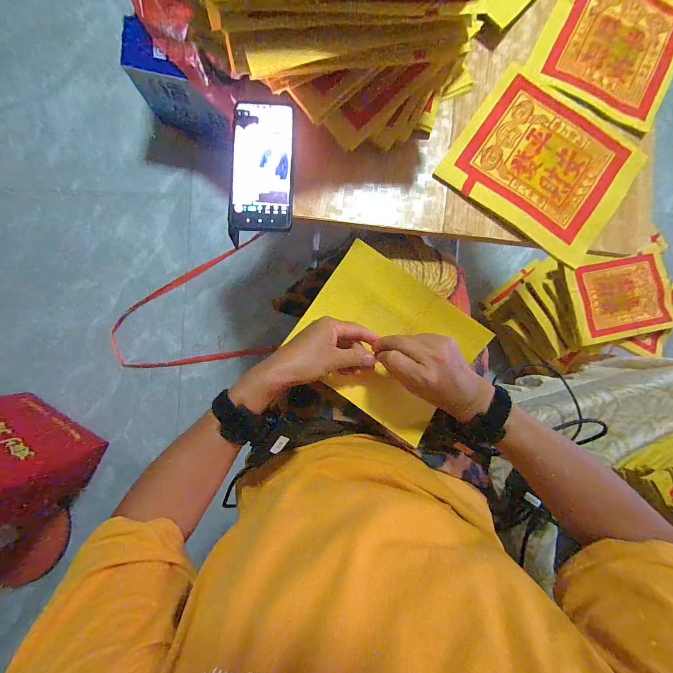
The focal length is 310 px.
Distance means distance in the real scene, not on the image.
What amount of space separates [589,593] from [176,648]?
0.319 m

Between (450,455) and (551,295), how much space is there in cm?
50.1

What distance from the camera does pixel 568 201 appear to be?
1.282 feet

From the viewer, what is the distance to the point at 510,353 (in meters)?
0.841

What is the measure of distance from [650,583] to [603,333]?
56.5cm

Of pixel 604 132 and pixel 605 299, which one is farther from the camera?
pixel 605 299

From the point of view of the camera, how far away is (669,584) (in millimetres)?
235

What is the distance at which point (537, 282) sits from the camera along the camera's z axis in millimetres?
707

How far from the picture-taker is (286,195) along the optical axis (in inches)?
14.97

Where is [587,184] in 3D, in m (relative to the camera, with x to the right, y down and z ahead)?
(0.320, -0.194, 0.391)

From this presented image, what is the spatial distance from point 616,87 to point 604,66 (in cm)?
3.2

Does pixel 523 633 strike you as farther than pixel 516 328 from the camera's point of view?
No

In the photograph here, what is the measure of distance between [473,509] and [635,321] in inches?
23.45

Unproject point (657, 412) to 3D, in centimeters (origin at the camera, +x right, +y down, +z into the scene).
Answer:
(51.9, 12.3, 49.6)

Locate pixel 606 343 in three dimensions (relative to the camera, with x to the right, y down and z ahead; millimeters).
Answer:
(607, 16, 689)

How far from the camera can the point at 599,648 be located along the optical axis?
0.230m

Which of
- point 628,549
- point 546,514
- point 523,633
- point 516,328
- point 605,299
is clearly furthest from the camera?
point 516,328

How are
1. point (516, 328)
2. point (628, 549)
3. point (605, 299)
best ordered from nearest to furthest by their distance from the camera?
point (628, 549) < point (605, 299) < point (516, 328)

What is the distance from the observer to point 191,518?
0.307m

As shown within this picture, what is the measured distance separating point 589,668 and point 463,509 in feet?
0.493

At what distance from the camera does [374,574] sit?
240mm

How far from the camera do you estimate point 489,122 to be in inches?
15.23

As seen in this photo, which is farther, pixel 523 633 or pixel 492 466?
pixel 492 466
